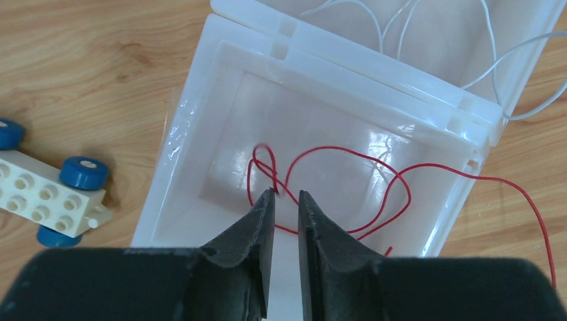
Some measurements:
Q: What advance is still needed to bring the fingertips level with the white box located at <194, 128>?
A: 0.017m
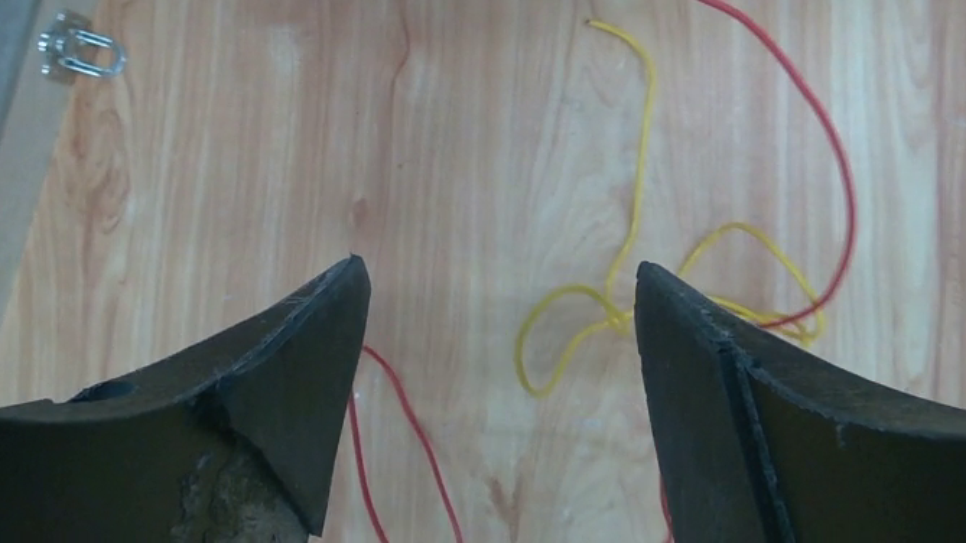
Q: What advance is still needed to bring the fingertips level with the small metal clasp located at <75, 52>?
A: 0.108m
